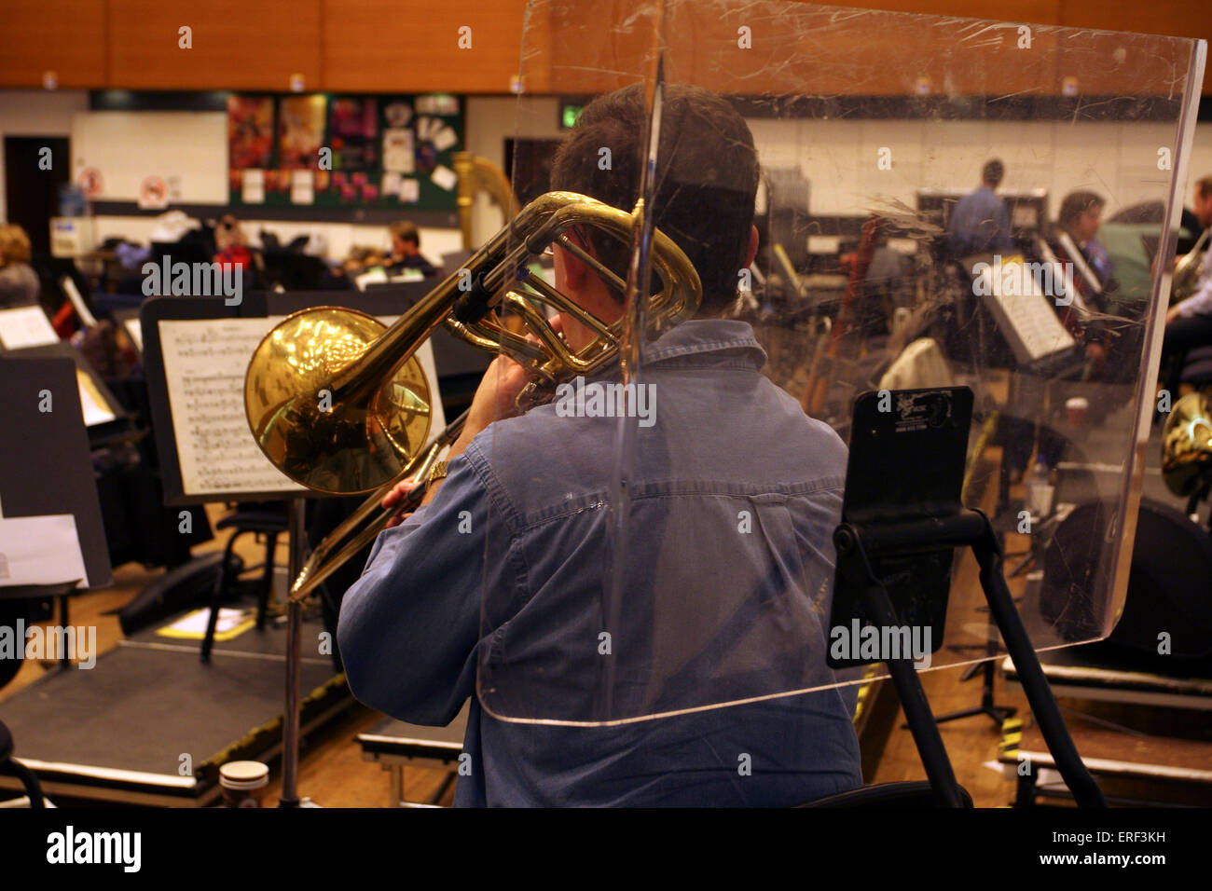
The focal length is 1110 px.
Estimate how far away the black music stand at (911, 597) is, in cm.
95.4
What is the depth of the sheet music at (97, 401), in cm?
400.0
